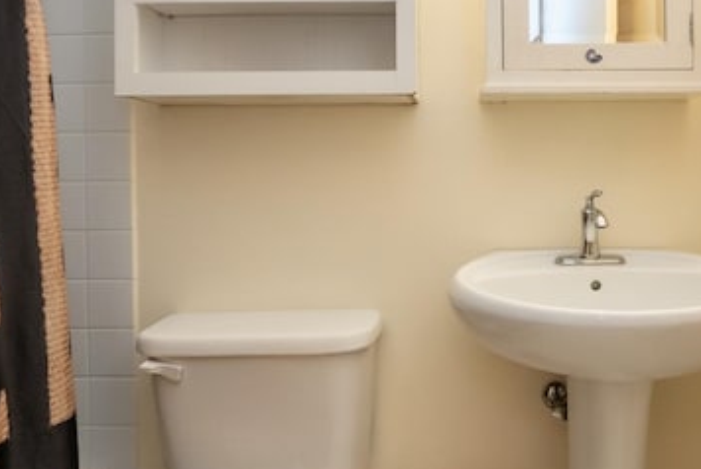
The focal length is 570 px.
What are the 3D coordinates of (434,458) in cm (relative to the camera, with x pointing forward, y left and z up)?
(132, -19, -49)

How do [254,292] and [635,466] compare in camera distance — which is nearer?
[635,466]

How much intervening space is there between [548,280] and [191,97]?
0.80 m

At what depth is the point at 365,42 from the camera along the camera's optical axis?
1224 millimetres

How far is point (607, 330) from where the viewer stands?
77 cm

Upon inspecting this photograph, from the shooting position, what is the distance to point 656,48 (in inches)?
41.1

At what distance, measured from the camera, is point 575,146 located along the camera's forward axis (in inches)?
46.9

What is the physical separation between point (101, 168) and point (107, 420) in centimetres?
55

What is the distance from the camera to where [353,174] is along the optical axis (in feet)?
4.15

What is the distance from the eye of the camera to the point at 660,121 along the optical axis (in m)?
1.16

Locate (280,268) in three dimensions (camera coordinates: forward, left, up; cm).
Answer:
(131, 15, -7)

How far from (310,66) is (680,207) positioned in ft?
2.90

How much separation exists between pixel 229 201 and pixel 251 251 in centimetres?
12

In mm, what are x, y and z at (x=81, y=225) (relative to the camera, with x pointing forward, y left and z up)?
(1334, 572, 30)

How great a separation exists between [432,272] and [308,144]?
0.40 metres

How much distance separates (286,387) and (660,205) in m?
0.88

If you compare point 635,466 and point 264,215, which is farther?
point 264,215

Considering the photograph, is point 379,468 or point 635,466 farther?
point 379,468

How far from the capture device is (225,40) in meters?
1.27

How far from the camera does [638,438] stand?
39.2 inches

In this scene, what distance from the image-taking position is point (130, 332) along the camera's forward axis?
4.44ft
